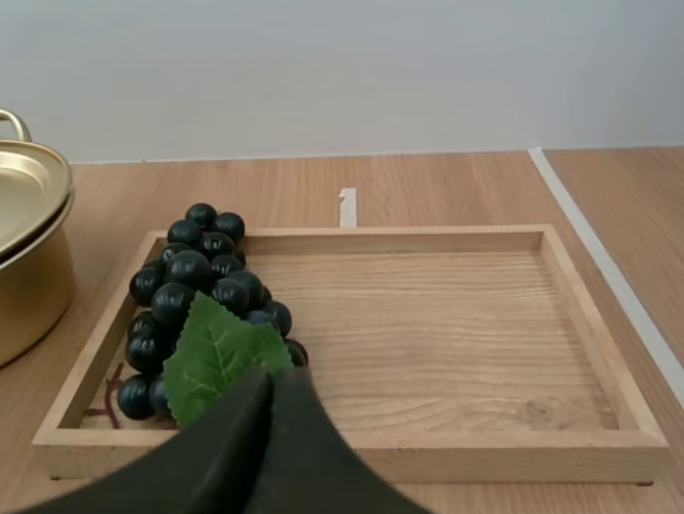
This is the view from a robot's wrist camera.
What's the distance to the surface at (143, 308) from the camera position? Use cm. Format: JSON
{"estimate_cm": 31.4}
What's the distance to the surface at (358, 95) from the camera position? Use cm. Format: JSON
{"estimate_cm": 45.6}
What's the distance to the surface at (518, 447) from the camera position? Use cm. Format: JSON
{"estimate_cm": 22.0}
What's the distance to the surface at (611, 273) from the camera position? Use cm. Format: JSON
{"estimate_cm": 34.1}
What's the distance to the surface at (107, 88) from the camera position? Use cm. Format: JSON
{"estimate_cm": 45.5}
